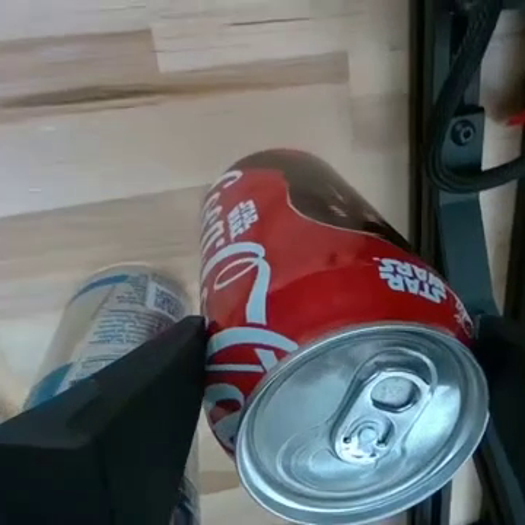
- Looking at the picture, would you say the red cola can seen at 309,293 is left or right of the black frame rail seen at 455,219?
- Left.
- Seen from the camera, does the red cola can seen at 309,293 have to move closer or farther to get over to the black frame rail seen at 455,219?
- Farther.
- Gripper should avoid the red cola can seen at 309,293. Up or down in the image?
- Down.
